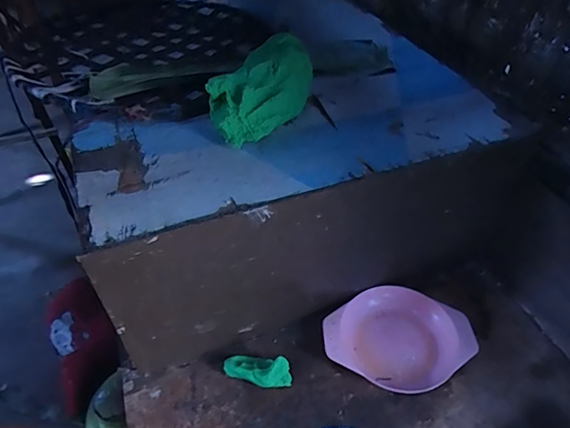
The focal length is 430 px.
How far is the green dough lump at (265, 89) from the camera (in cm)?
50.1
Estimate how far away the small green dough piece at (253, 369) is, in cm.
53.0
